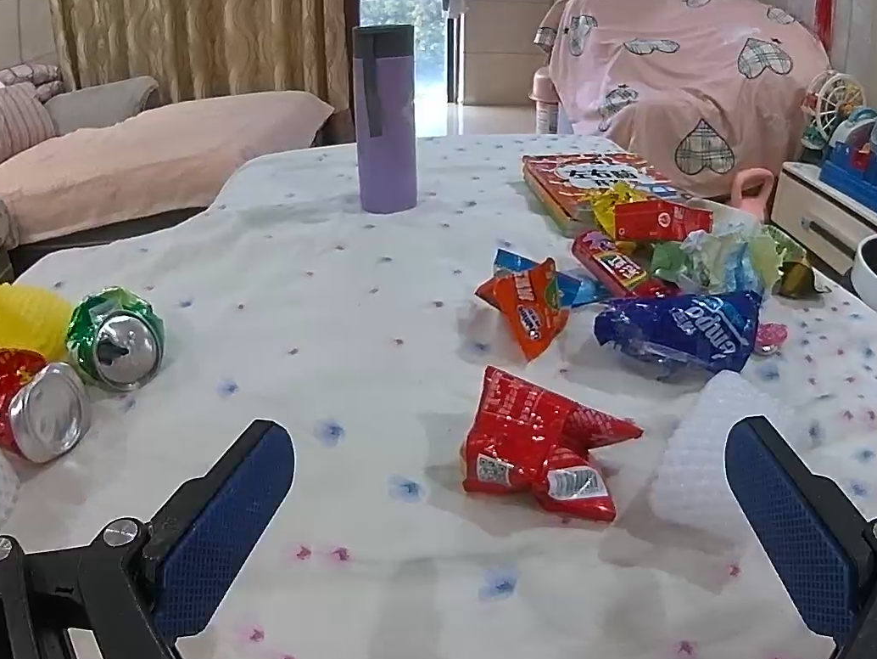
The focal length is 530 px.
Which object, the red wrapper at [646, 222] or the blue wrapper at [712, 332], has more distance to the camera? red wrapper
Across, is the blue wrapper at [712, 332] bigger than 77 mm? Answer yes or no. no
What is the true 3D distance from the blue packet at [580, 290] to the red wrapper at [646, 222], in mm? 76
